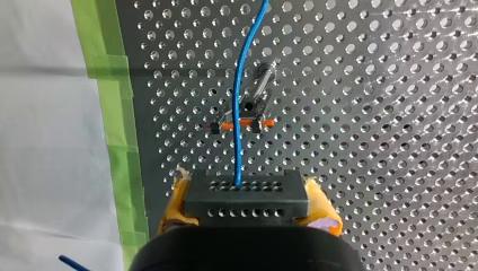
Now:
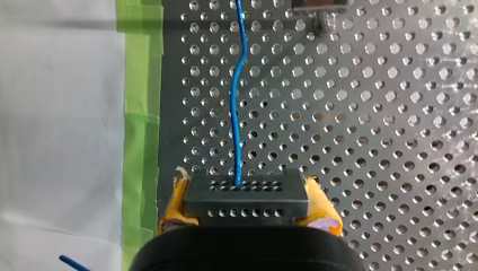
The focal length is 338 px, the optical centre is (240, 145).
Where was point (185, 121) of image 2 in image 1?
[160, 150]
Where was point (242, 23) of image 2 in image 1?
[199, 71]
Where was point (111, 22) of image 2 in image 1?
[81, 69]
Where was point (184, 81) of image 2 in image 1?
[155, 119]
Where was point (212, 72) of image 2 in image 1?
[178, 111]
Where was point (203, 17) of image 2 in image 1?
[164, 66]
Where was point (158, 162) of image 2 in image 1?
[142, 182]
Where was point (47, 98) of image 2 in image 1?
[34, 132]
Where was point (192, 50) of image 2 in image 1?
[158, 93]
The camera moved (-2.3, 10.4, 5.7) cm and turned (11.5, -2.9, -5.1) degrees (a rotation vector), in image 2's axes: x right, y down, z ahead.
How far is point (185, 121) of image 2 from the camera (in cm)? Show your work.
In image 1: (160, 150)
Lens distortion: small
Without the rotation = (160, 150) rotated by (-11.5, 2.9, 5.1) degrees = (173, 212)
Disparity in y = 212 - 121 = 91 px
Pixels from centre = 212 - 145 = 67 px
Depth = (focal length · move down - pixels from centre · move ahead) / disparity = (338 · 10.4 - 67 · 5.7) / 91 = (3515.2 - 381.9) / 91 = 3133.3 / 91 = 34.4 cm
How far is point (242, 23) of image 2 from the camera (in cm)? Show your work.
In image 1: (199, 71)
Lens distortion: small
Without the rotation = (199, 71) rotated by (-11.5, 2.9, 5.1) degrees = (221, 138)
Disparity in y = 138 - 23 = 115 px
Pixels from centre = 138 - 145 = -7 px
Depth = (focal length · move down - pixels from centre · move ahead) / disparity = (338 · 10.4 - (-7) · 5.7) / 115 = (3515.2 - (-39.9)) / 115 = 3555.1 / 115 = 30.9 cm
